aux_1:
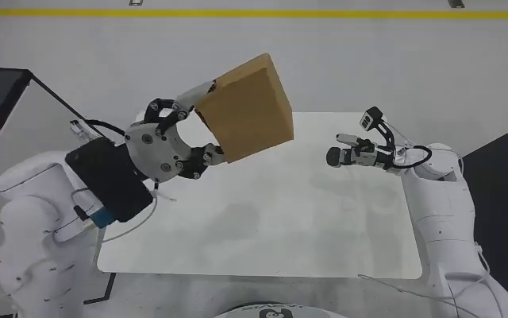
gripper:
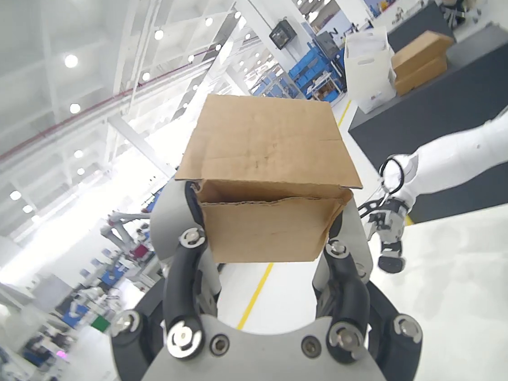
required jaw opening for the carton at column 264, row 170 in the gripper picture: 8.3 cm.
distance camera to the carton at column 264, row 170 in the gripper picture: 9.5 cm.
